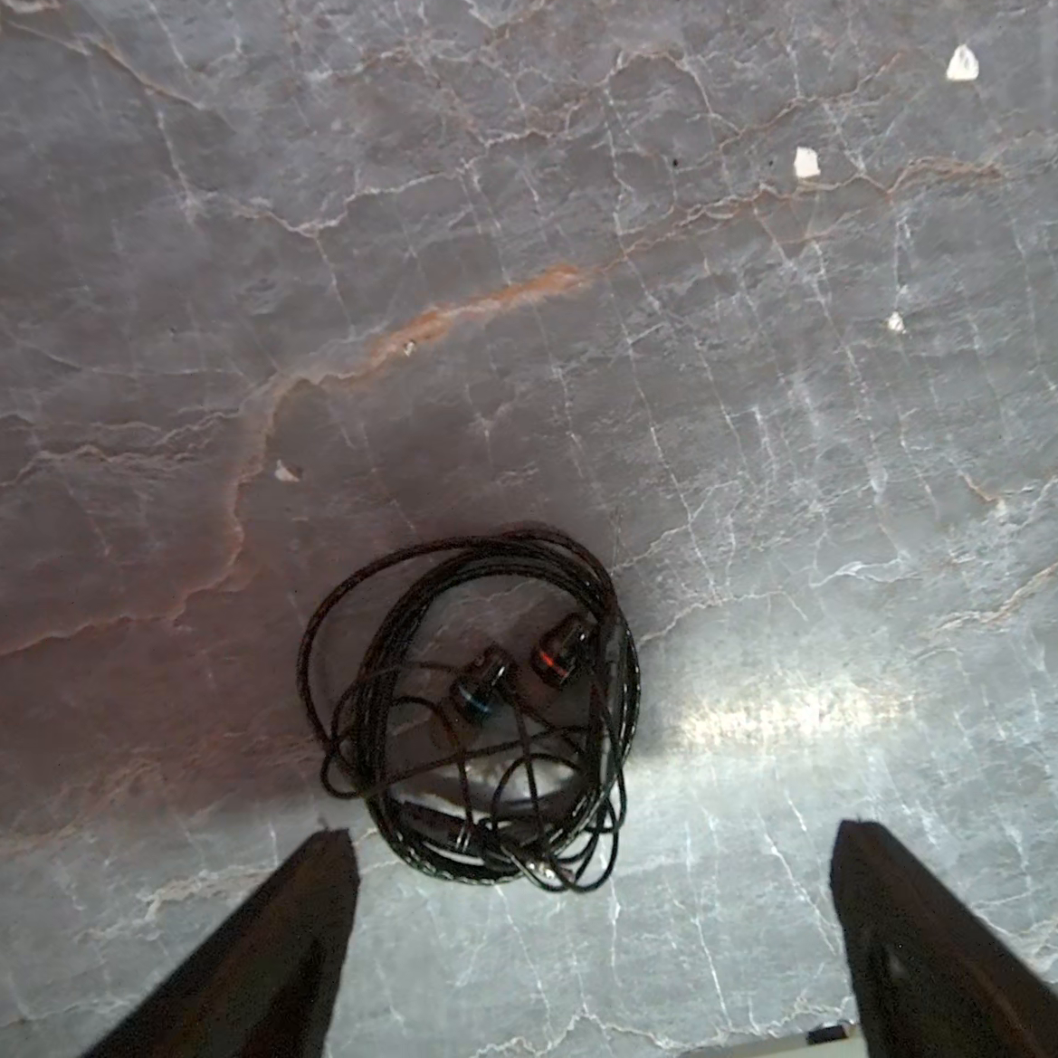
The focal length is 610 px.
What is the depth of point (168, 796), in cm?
14.2
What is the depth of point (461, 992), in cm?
15.2
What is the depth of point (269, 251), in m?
0.14
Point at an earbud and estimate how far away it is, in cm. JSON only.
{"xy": [563, 644], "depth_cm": 14.7}
